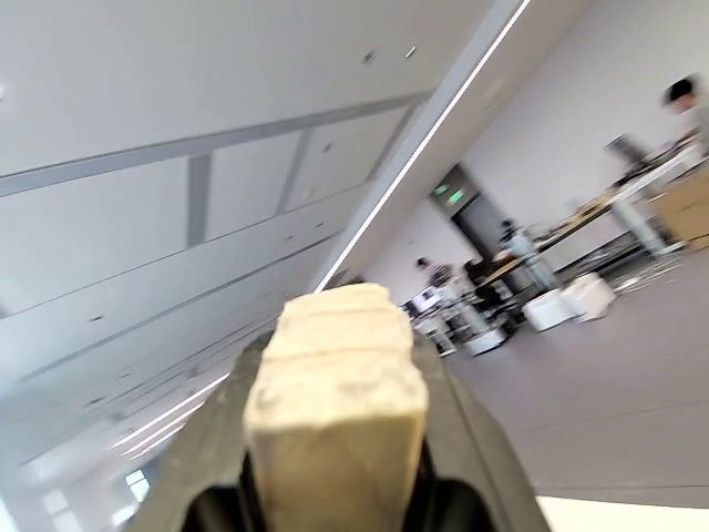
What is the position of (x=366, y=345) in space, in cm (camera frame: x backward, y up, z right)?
(-6.7, -1.1, 0.3)

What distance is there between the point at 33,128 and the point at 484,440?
2107mm

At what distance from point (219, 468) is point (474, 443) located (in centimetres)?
4.5

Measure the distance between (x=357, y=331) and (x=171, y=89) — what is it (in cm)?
209.7

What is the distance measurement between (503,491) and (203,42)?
208.3 centimetres

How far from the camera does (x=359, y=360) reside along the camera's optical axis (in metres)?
0.064

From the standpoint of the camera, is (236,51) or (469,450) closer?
(469,450)

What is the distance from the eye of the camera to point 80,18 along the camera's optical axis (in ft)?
4.069

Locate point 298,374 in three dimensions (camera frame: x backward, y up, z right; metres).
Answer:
(-0.063, -0.015, -0.010)

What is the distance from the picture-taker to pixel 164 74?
159.8 centimetres

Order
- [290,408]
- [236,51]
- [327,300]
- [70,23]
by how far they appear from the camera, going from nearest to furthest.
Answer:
1. [290,408]
2. [327,300]
3. [70,23]
4. [236,51]

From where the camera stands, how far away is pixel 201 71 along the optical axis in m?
1.692

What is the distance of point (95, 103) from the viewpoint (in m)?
1.521

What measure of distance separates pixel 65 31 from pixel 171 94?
48.4 cm

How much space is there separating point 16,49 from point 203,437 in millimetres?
1883

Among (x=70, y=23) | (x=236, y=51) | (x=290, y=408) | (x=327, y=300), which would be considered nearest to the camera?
(x=290, y=408)

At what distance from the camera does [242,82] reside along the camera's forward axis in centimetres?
186.9

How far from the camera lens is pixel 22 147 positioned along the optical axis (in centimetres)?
147.7

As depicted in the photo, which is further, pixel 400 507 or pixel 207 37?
pixel 207 37

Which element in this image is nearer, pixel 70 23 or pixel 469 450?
pixel 469 450

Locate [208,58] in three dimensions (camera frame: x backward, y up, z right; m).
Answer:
(-1.662, 1.157, -0.700)

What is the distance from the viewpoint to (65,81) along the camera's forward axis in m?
1.376

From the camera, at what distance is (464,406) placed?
0.219ft
